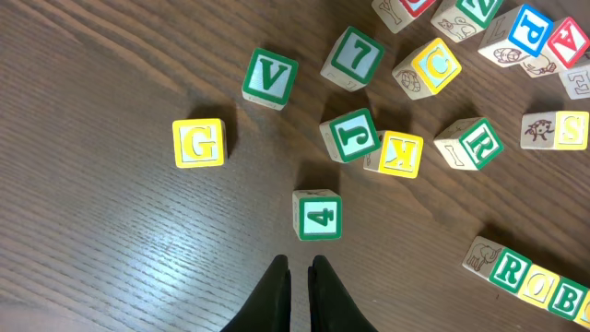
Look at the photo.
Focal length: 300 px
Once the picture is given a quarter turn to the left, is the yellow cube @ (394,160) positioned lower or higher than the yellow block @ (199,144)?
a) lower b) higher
b

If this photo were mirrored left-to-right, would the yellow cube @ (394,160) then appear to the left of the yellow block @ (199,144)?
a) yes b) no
a

